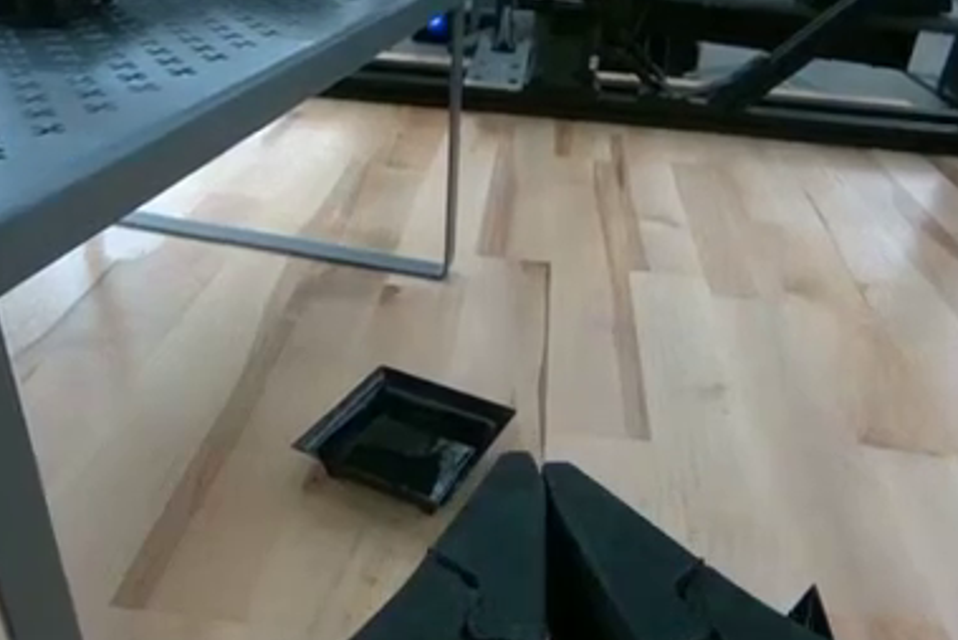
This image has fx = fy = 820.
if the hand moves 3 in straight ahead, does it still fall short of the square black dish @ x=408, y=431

Yes.

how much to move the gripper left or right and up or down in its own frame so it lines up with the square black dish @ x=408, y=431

Left: 1.5 in / down: 3.3 in.

